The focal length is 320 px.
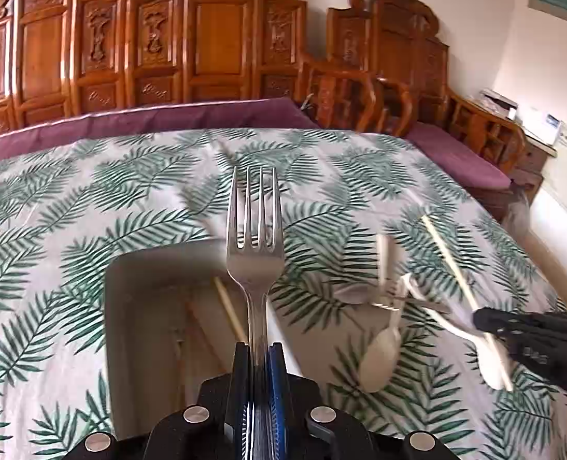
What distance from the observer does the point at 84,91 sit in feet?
3.167

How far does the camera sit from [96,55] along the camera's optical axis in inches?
36.39

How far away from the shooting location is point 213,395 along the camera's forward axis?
0.084 m

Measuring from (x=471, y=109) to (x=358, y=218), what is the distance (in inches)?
50.87

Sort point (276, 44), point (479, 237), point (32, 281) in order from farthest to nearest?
point (276, 44), point (479, 237), point (32, 281)

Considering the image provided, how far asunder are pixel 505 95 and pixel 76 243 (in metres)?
2.262

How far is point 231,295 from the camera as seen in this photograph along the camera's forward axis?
0.289m

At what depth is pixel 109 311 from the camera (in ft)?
0.671

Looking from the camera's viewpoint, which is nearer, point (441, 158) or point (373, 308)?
point (373, 308)

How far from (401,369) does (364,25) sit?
1439 mm

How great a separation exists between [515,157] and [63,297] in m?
1.529

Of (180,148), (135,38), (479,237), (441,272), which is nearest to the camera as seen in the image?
(441,272)

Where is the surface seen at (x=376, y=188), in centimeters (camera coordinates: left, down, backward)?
(-15.6, -7.3, -52.0)

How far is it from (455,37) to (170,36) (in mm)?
1446

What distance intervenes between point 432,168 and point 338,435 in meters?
0.705

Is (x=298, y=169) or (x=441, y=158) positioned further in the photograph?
(x=441, y=158)

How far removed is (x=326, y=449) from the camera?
6.6cm

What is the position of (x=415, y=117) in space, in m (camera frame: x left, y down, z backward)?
(-0.380, -0.332, -0.827)

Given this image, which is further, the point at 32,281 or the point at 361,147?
the point at 361,147

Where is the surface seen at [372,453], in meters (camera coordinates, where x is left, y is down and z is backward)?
(-0.022, 0.051, -0.059)

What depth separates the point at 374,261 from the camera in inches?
14.60

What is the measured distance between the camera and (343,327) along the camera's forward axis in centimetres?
28.7

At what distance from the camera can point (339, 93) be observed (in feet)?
3.065
